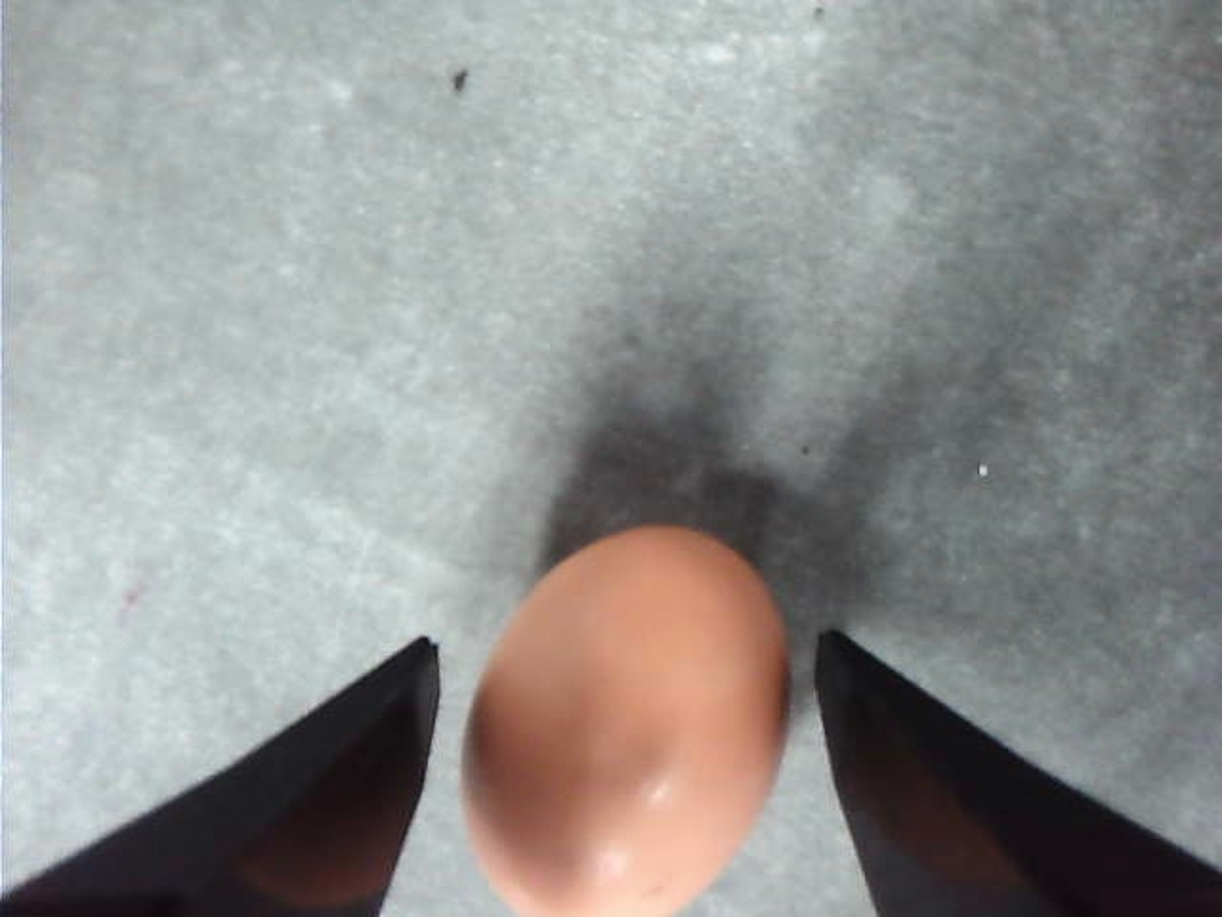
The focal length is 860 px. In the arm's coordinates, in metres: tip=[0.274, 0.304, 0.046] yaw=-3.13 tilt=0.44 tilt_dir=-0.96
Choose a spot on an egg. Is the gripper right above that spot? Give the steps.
Egg: pixel (627, 715)
Spot straight below the gripper: (633, 662)
Offset right in the picture ≈ 0.004 m
Offset up in the picture ≈ -0.002 m
Picture right, in the arm's axes = (cos(yaw), sin(yaw)) = (cos(-3.13), sin(-3.13)) = (-1.000, -0.012)
Picture up, in the arm's axes = (-sin(yaw), cos(yaw)) = (0.012, -1.000)
Move = offset right × picture right + offset up × picture up = 0.004 × (-1.000, -0.012) + (-0.002) × (0.012, -1.000) = (-0.004, 0.002) m
New position = tip + move = (0.274, 0.304) + (-0.004, 0.002) = (0.270, 0.306) m
Length of the move = √((-0.004)² + 0.002²) = 0.004 m
Lined up (within 0.02 m)? 0.004 < 0.02, so yes
